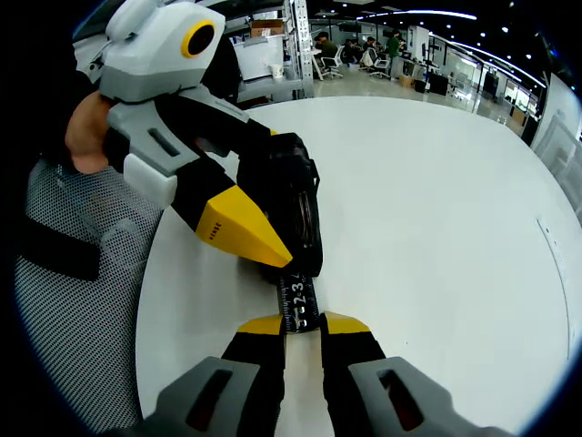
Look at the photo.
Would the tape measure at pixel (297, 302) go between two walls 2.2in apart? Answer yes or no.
yes
